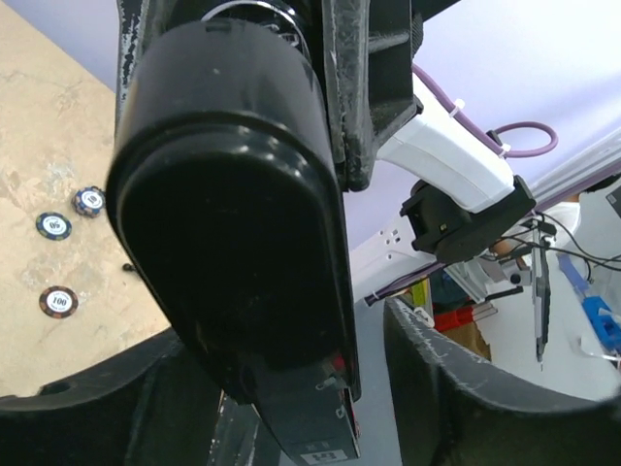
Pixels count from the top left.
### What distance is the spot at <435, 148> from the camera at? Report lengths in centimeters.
33.9 cm

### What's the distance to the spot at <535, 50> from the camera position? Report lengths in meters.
0.665 m

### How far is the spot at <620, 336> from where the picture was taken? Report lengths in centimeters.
242.2 cm

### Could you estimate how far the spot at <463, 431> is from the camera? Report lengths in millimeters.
63 mm

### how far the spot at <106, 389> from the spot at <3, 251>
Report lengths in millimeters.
516 mm

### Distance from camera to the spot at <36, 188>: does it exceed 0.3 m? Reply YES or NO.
YES

